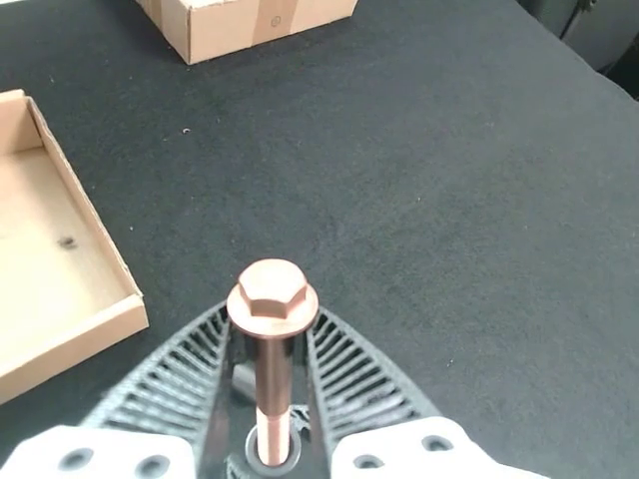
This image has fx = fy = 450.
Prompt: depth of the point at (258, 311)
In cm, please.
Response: 10.6 cm

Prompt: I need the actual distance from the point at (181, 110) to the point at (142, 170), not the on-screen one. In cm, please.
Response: 5.9 cm

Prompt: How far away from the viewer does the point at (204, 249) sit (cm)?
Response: 28.0 cm

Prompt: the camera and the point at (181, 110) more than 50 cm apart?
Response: no

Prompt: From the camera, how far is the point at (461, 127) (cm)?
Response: 39.8 cm

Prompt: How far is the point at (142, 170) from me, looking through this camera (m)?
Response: 0.295 m

